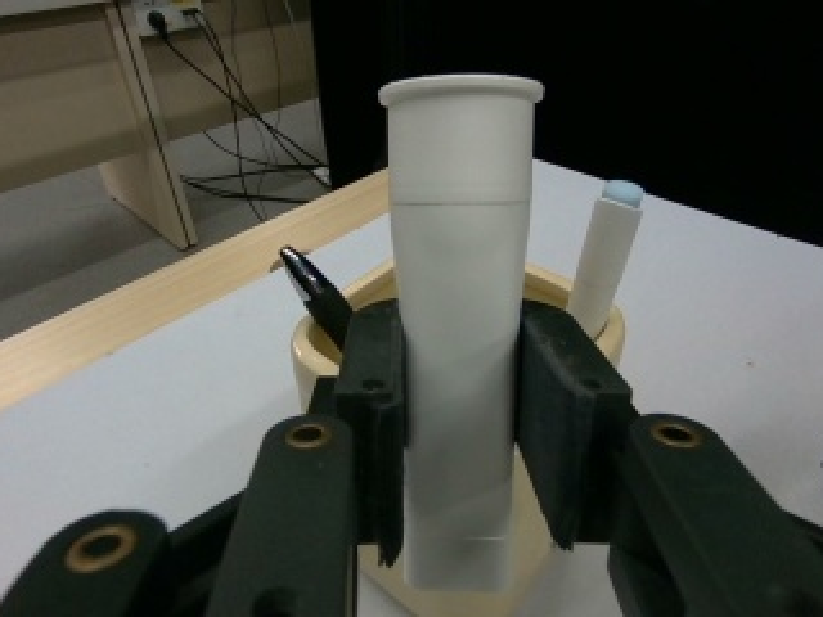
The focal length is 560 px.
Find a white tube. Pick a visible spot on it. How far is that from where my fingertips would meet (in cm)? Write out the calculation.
Where the fingertips would meet: pixel (458, 345), depth: about 11.4 cm
White tube: pixel (618, 214), depth: about 14.5 cm
Ahead = object depth - fingertip depth = 14.5 - 11.4 = 3.1 cm
Right of the fingertips: about 4.4 cm
Down from the fingertips: about -3.2 cm
Total distance = sqrt(ahead^2 + right^2 + down^2) = sqrt(3.1^2 + 4.4^2 + (-3.2)^2) = 6.3 cm
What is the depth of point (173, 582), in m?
0.062
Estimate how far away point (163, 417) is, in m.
0.292
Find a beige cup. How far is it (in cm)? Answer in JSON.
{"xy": [315, 353], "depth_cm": 16.2}
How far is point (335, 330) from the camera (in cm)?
17.1
